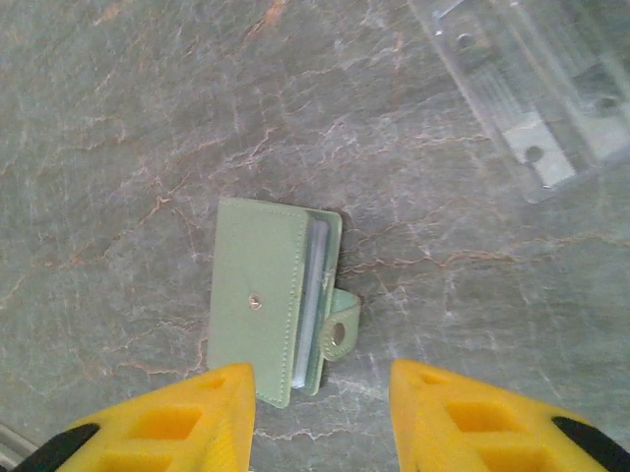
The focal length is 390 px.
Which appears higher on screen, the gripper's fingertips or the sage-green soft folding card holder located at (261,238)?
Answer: the sage-green soft folding card holder located at (261,238)
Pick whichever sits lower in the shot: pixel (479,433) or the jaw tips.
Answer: pixel (479,433)
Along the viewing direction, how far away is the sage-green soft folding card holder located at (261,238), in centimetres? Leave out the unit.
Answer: 20.3
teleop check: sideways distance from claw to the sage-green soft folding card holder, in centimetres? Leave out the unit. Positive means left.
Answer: +3.1
